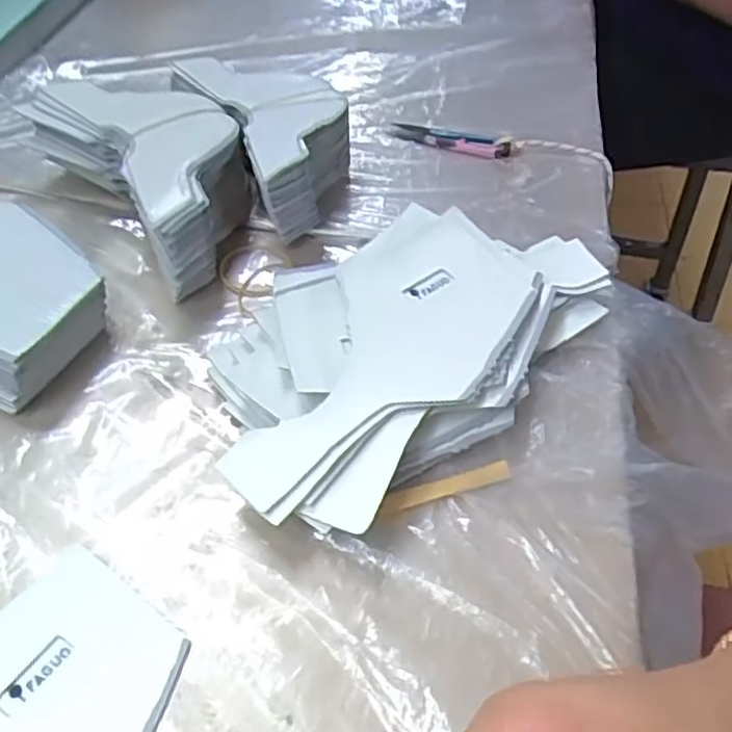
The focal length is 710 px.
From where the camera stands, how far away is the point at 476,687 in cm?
30.8

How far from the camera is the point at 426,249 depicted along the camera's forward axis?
1.440 feet

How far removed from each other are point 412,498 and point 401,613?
60 millimetres

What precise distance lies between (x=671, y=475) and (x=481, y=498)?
0.356 feet

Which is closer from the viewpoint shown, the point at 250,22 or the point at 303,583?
the point at 303,583

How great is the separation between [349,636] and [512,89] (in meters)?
0.516

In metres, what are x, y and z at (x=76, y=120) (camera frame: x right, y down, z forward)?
(-0.194, -0.165, 0.476)

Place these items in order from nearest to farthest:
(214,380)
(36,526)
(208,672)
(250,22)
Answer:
(208,672), (36,526), (214,380), (250,22)

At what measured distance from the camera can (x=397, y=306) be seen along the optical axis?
410 millimetres

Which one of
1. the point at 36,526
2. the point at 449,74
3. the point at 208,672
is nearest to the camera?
the point at 208,672

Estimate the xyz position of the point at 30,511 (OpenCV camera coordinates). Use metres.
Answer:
(-0.168, 0.073, 0.356)

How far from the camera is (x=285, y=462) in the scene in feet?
1.137

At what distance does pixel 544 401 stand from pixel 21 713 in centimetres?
29.7

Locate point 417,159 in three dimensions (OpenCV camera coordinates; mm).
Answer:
(41, -162, 559)

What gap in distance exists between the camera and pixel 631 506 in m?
0.370

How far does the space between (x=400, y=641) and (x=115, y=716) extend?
0.409 feet

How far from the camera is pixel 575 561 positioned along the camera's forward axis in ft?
1.145

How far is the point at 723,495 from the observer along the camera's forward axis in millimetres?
409

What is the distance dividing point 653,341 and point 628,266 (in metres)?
1.087

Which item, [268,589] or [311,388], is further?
[311,388]

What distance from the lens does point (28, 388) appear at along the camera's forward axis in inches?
15.15

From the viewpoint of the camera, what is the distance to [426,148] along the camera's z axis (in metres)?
0.569

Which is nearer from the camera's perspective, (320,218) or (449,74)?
(320,218)
